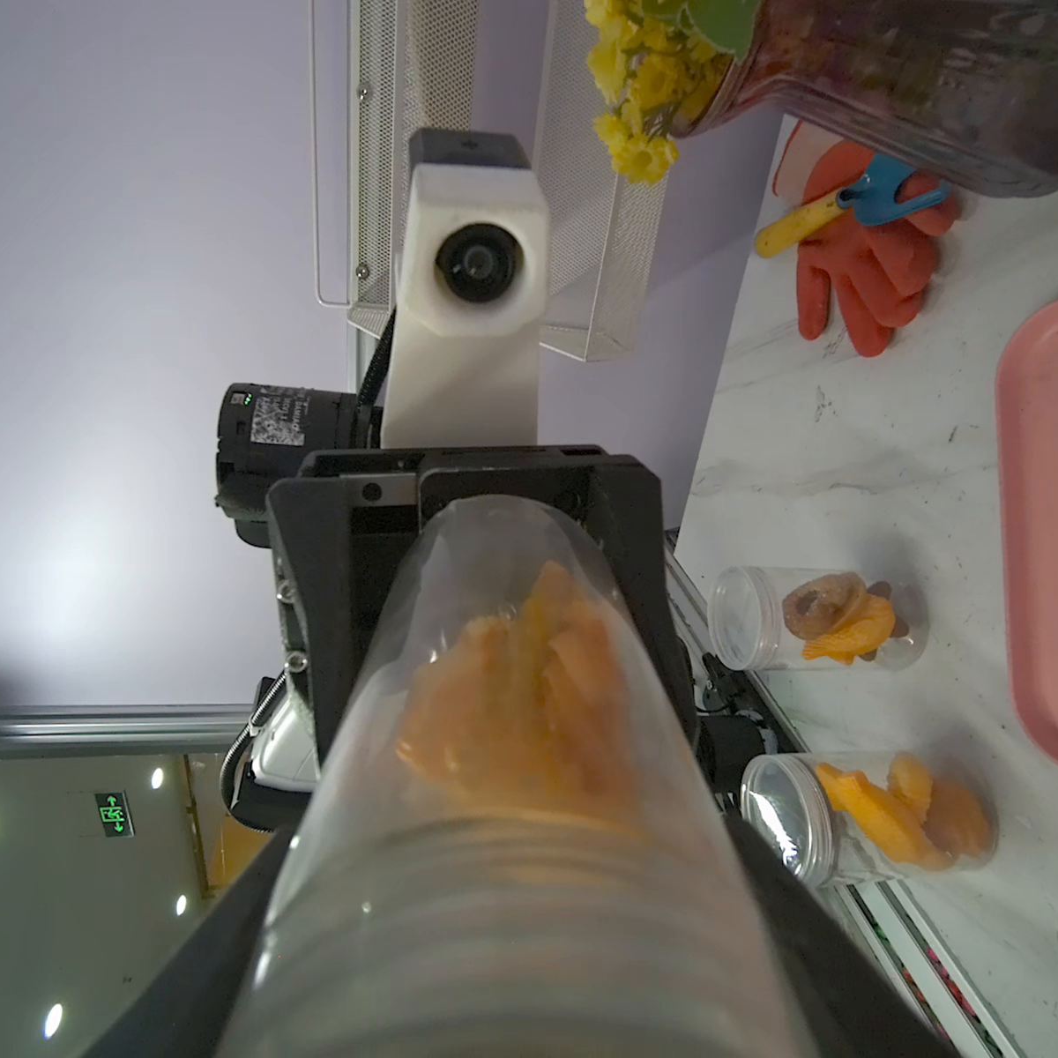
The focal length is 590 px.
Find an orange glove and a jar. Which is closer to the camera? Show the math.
Orange glove: pixel (879, 262), depth ≈ 41.7 cm
Jar: pixel (778, 611), depth ≈ 37.8 cm
Depths: 37.8 < 41.7
Closer: jar
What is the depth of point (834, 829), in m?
0.347
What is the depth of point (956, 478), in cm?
37.1
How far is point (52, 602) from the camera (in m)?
0.734
